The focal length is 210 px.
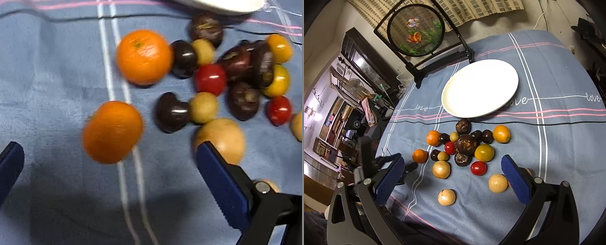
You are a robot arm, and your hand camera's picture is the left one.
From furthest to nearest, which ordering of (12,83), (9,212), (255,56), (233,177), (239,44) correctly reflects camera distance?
(239,44)
(255,56)
(12,83)
(9,212)
(233,177)

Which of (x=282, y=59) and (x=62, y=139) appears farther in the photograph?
(x=282, y=59)

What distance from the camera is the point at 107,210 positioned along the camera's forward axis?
147 mm

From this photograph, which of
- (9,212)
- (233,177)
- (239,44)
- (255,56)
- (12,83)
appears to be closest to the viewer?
(233,177)

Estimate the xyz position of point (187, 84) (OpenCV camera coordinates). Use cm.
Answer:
(3.6, -3.5, 20.0)

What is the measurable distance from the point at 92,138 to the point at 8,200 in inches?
3.33

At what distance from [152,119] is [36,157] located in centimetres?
9.8

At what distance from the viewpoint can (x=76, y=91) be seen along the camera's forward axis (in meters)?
0.164

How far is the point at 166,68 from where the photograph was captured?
16.8 cm

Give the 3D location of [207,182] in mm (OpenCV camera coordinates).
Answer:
(31, 33, 108)

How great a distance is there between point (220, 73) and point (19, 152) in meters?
0.171

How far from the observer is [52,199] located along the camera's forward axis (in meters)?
0.136

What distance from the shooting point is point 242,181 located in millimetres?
84

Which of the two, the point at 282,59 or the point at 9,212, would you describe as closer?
the point at 9,212

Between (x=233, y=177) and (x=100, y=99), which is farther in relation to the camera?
(x=100, y=99)

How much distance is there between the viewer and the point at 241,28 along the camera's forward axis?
24.7 centimetres

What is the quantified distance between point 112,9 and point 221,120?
0.157m

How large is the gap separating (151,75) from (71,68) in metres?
0.069

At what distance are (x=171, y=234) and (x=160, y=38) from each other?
15.9 centimetres

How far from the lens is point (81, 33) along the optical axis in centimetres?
18.3

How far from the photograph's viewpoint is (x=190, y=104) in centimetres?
17.2

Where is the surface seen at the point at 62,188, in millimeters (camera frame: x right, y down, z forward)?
(-62, 51, 141)

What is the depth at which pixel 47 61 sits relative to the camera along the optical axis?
0.161 metres
